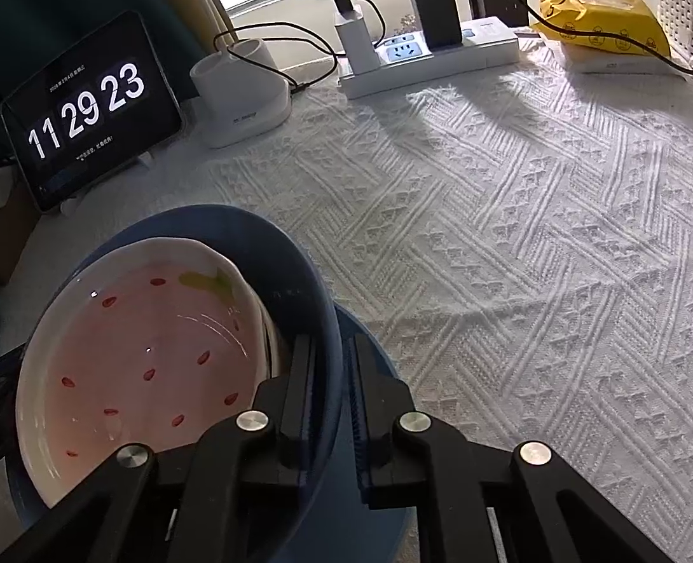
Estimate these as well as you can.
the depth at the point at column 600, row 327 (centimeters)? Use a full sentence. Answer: The camera is separated from the point at column 600, row 327 by 17.6 centimeters.
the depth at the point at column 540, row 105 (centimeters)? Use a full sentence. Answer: The camera is separated from the point at column 540, row 105 by 27.5 centimeters.
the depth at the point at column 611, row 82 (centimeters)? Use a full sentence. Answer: The camera is separated from the point at column 611, row 82 by 26.4 centimeters.
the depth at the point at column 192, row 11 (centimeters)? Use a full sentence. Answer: The camera is separated from the point at column 192, row 11 by 33.9 centimeters.
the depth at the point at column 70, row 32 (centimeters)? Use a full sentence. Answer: The camera is separated from the point at column 70, row 32 by 32.5 centimeters.
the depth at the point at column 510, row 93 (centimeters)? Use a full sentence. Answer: The camera is separated from the point at column 510, row 93 by 29.3 centimeters.
